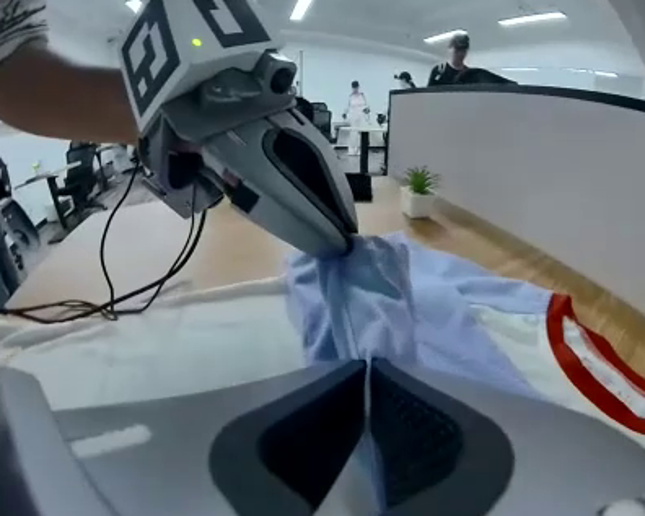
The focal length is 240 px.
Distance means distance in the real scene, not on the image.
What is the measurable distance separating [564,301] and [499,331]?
86mm

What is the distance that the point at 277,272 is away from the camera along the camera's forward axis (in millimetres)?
290

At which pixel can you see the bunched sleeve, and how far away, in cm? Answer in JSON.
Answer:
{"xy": [373, 297], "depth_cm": 14.2}

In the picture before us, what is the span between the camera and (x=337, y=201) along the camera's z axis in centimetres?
16.3

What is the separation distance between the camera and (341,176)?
0.581ft

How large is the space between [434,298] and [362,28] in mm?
6209

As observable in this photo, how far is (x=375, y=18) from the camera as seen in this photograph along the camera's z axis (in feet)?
12.21

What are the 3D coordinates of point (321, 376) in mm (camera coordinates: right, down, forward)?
(-1, 47, 95)

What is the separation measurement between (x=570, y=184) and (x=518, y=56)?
5.61 m

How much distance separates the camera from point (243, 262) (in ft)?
1.02

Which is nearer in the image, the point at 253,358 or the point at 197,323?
the point at 253,358

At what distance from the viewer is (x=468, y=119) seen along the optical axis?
0.37m

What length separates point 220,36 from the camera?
0.330 feet

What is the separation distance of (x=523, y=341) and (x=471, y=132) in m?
0.39

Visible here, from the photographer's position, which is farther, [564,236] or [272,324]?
[564,236]

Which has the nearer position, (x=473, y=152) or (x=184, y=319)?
(x=184, y=319)

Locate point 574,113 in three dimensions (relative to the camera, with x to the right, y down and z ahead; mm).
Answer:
(320, -190, 185)

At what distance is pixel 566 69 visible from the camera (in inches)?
84.43
